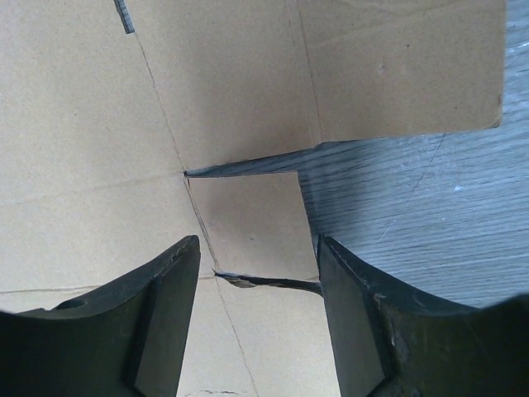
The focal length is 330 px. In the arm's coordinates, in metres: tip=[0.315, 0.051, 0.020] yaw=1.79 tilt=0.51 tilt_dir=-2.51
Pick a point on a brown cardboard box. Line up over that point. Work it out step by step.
Brown cardboard box: at (109, 111)
Spot straight below the gripper: (258, 233)
Gap right in the picture ≈ -0.069 m
Gap up in the picture ≈ 0.055 m
Picture right, in the arm's axes = (cos(yaw), sin(yaw)) = (cos(1.79), sin(1.79)) = (-0.217, 0.976)
Picture up, in the arm's axes = (-sin(yaw), cos(yaw)) = (-0.976, -0.217)
Move = gap right × picture right + gap up × picture up = -0.069 × (-0.217, 0.976) + 0.055 × (-0.976, -0.217) = (-0.039, -0.079) m
New position = tip + move = (0.315, 0.051) + (-0.039, -0.079) = (0.276, -0.028) m
Distance to move = √((-0.039)² + (-0.079)²) = 0.088 m
Lined up to begin with (within 0.02 m)? 0.088 ≥ 0.02, so no
